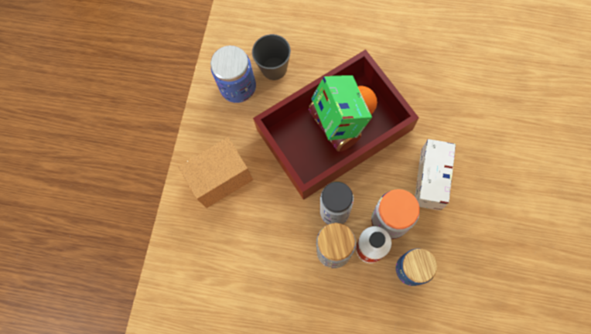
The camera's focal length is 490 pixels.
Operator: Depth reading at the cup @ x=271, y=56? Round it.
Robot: 119 cm.
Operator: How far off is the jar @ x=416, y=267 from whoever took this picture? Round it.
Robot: 96 cm.
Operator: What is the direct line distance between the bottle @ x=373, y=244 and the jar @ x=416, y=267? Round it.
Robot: 10 cm.
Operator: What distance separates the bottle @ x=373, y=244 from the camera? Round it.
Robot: 93 cm.
